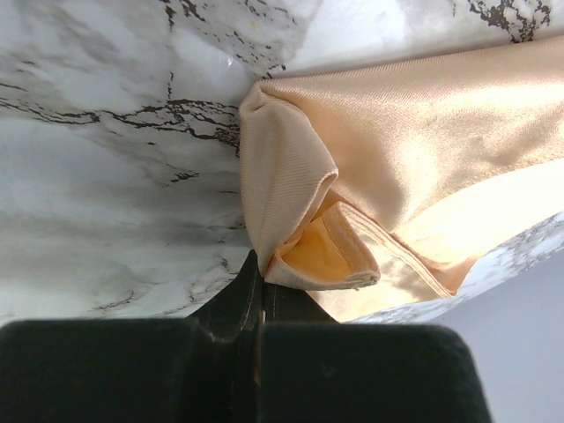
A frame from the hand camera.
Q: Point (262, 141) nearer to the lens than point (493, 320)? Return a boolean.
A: True
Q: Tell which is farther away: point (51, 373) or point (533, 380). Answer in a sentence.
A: Point (533, 380) is more distant.
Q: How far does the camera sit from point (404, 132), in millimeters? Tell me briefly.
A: 109 mm or so.
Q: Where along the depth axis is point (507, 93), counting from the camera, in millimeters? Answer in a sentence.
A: The depth is 106 mm.
